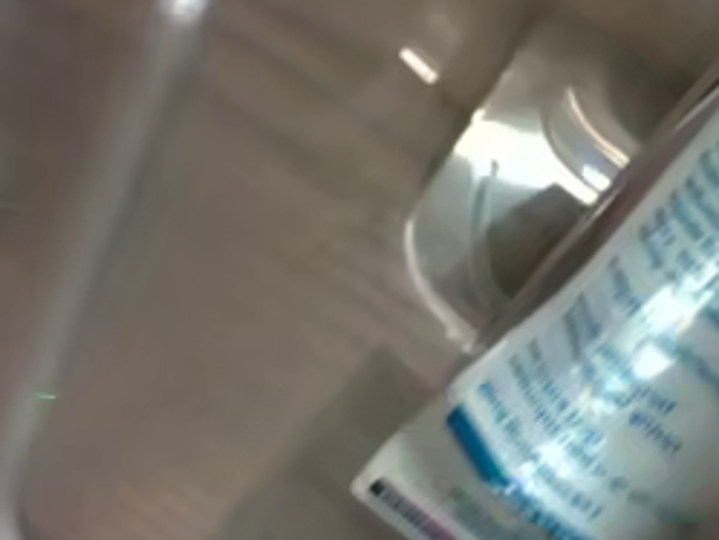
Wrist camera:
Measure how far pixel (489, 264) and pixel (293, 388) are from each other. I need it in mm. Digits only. 49
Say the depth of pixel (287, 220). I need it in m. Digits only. 0.148
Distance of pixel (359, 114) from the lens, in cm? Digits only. 13.2
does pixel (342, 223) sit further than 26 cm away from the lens Nope.
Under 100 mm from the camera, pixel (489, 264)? Nope.
